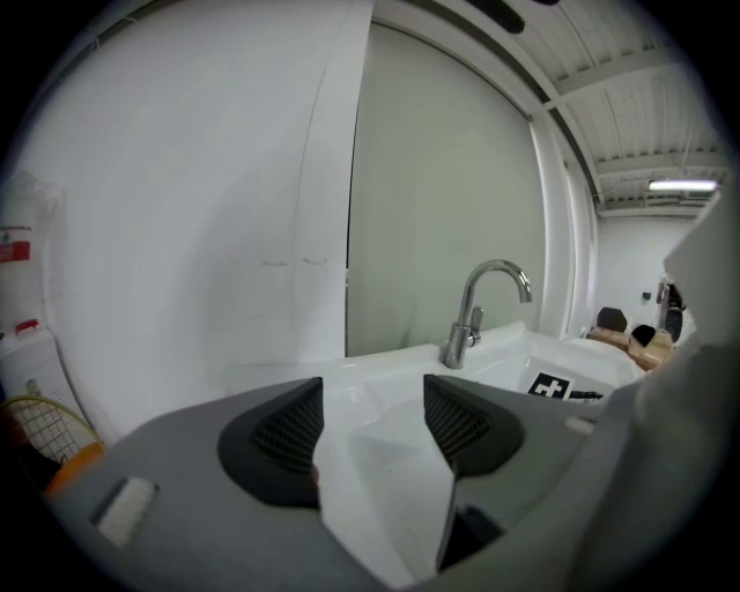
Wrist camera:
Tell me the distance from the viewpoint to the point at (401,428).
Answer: 25.9 centimeters
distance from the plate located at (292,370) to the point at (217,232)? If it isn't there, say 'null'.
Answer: null
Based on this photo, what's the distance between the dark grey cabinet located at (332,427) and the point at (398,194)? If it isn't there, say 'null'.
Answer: null
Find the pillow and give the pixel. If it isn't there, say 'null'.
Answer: null
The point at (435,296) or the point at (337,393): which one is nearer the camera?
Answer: the point at (337,393)
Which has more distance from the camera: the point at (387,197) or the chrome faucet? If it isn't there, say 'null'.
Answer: the point at (387,197)
